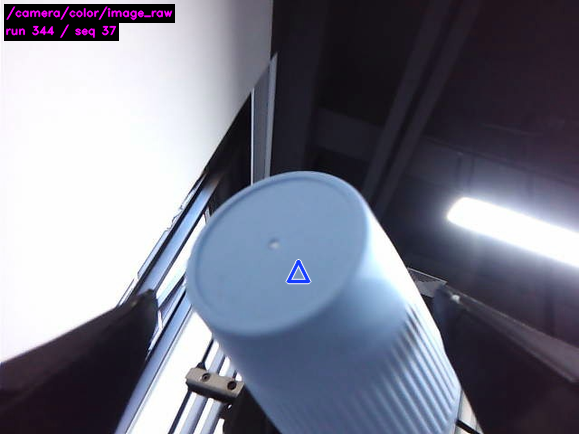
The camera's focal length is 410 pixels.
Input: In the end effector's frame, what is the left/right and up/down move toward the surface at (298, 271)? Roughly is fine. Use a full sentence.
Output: In the wrist camera view, aligning the jaws with the surface at (298, 271) takes a move of 0 cm right and 2 cm up.
